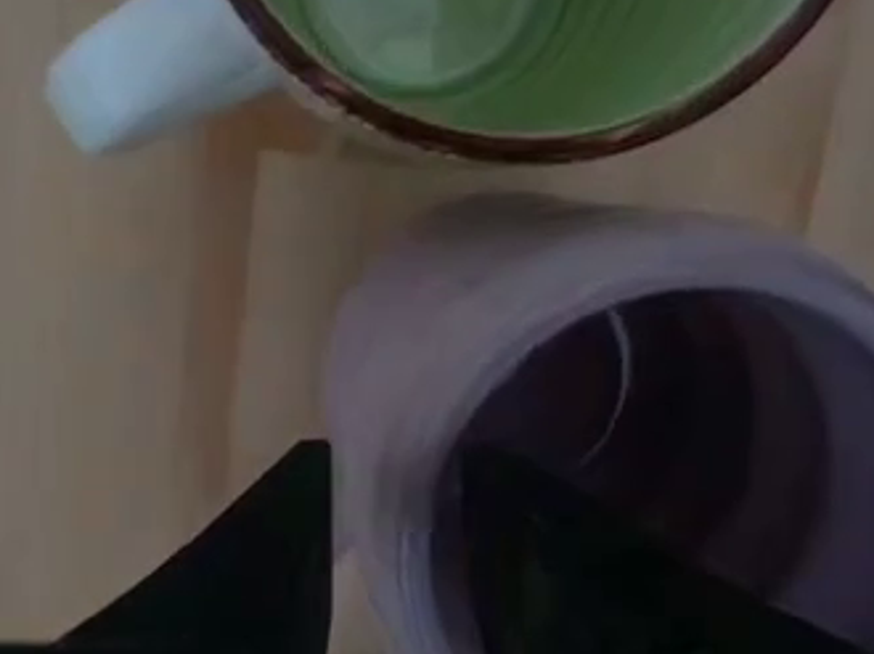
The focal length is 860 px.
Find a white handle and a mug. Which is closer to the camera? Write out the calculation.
White handle: at (170, 62), depth ≈ 11.8 cm
Mug: at (517, 9), depth ≈ 19.0 cm
Comparison: 11.8 < 19.0
Answer: white handle
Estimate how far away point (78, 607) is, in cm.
22.3
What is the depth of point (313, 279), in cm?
21.0
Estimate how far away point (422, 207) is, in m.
0.208
